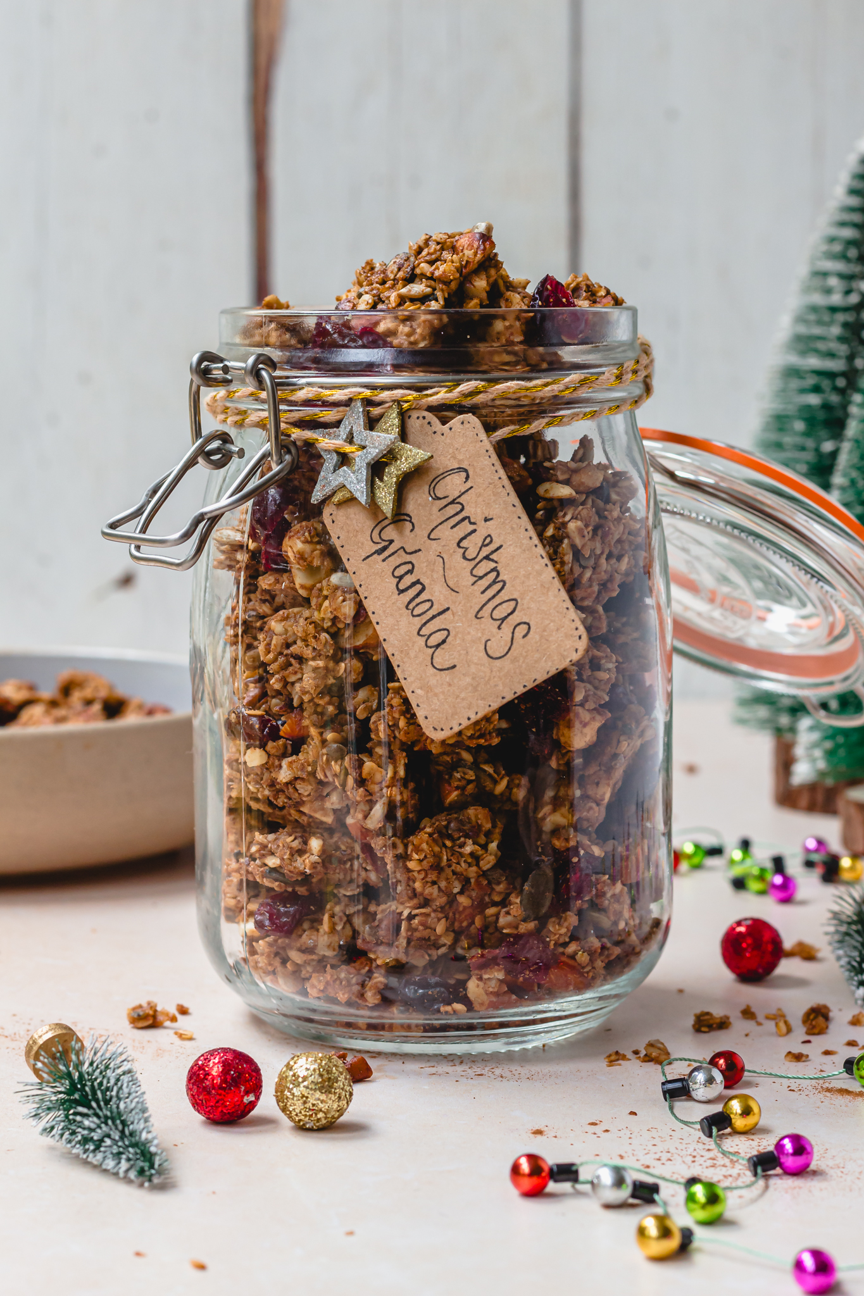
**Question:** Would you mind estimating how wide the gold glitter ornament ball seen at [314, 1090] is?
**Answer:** 0.7 inches or so.

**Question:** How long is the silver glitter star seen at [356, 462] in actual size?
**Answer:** Looks like 0.9 inches.

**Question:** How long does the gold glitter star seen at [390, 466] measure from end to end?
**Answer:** close to 0.9 inches

